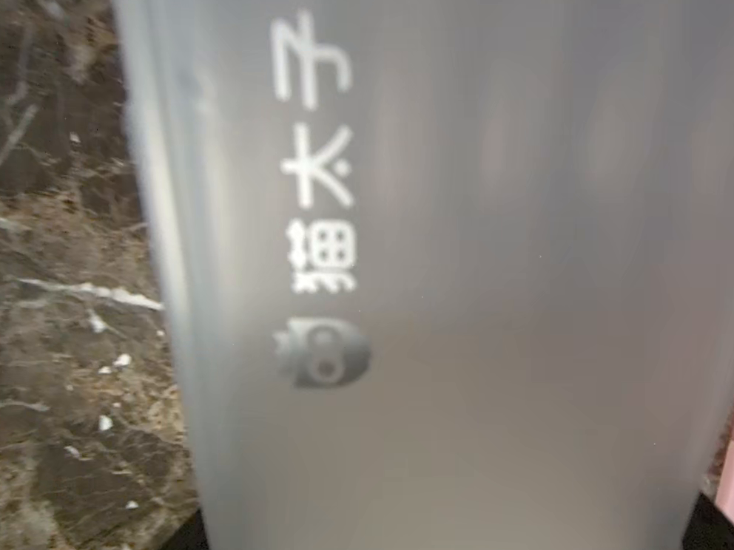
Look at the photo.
[INFO] closest to lens, the spot at (87, 66) or the spot at (169, 258): the spot at (169, 258)
[INFO] depth of the spot at (22, 255): 26.1 centimeters
[INFO] depth at the spot at (135, 203): 22.9 centimeters
[INFO] est. distance the spot at (87, 66) to the spot at (87, 25): 1.6 centimeters
[INFO] depth at the spot at (63, 99): 23.6 centimeters
[INFO] direct distance the spot at (131, 449)–the spot at (169, 258): 21.0 centimeters
[INFO] lens-to-spot at (87, 25) distance: 22.4 centimeters
[INFO] camera range to the spot at (131, 449): 25.2 centimeters
